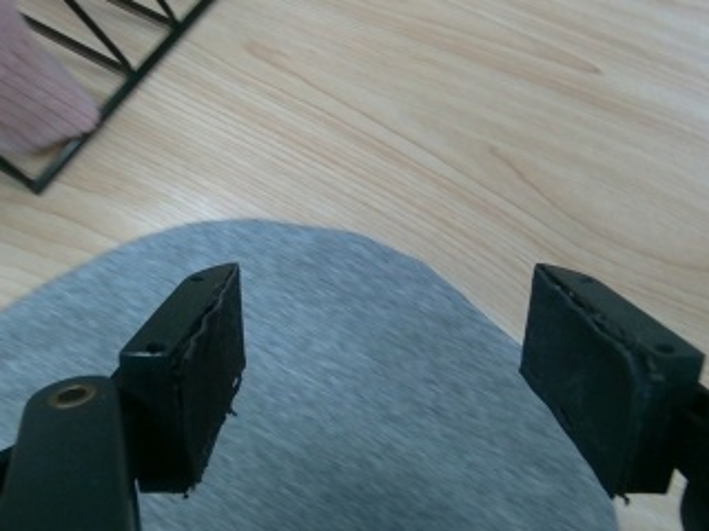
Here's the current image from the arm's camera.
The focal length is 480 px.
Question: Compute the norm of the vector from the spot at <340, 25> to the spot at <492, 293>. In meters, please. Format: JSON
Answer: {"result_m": 0.137}

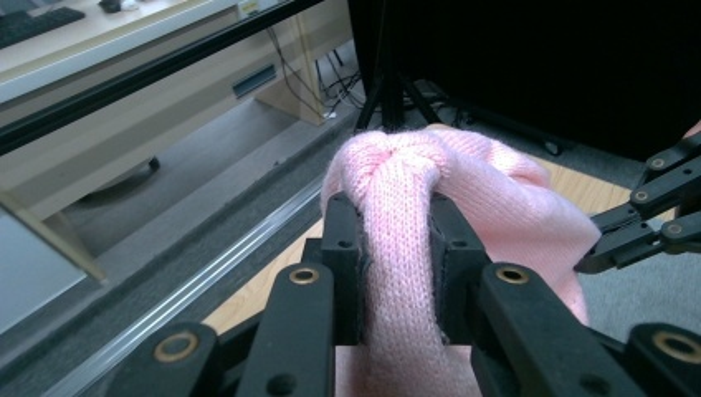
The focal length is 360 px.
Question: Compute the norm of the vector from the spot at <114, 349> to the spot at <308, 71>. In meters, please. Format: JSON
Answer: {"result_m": 1.298}

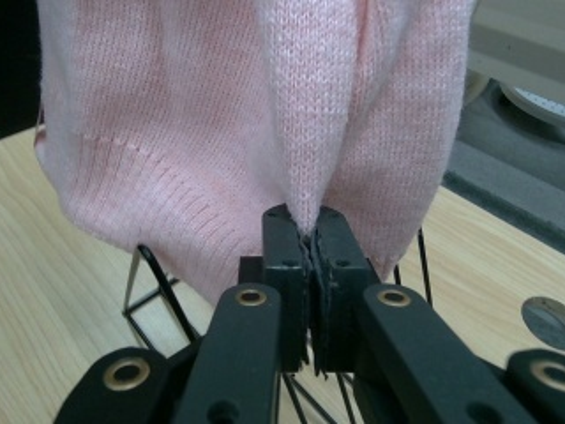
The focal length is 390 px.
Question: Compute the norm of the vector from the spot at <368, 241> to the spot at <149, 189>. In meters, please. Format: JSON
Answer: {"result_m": 0.086}

